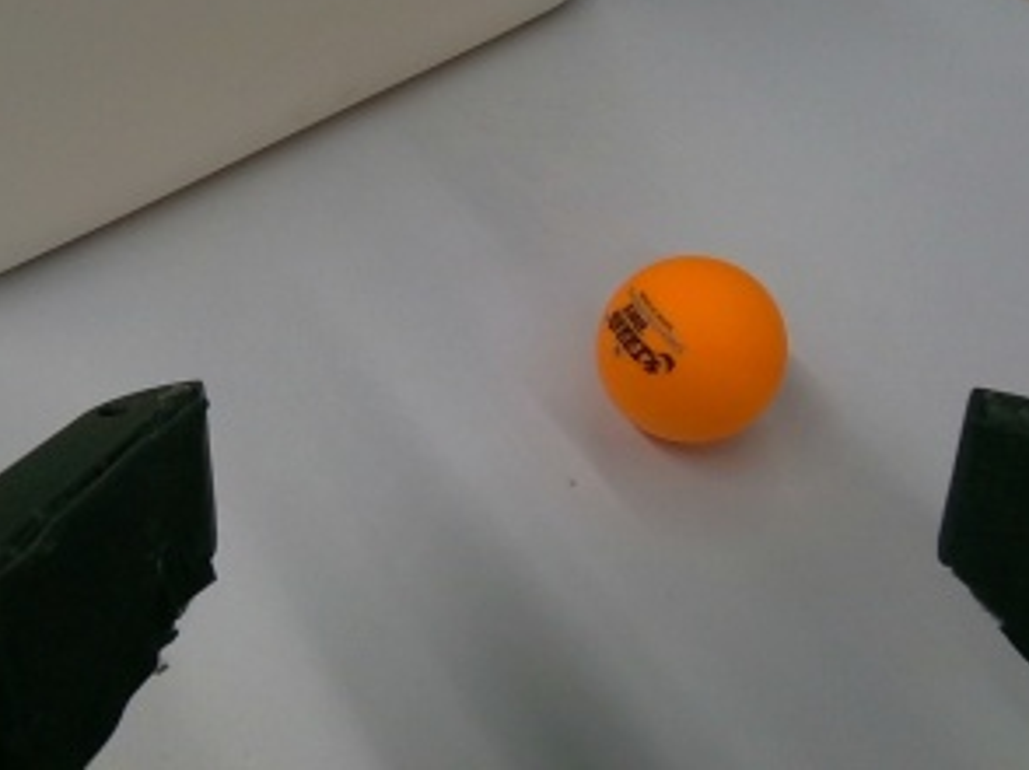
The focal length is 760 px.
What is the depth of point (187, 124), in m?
0.193
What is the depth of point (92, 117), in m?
0.177
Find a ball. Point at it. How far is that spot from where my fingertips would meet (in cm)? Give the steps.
Where the fingertips would meet: pixel (559, 394), depth ≈ 11.2 cm
Ball: pixel (691, 348), depth ≈ 14.8 cm
Ahead = object depth - fingertip depth = 14.8 - 11.2 = 3.6 cm
Right of the fingertips ≈ 2.8 cm
Down from the fingertips ≈ -0.7 cm
Total distance = √(ahead² + right² + down²) = √(3.6² + 2.8² + (-0.7)²) = 4.6 cm
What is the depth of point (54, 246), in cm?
19.7
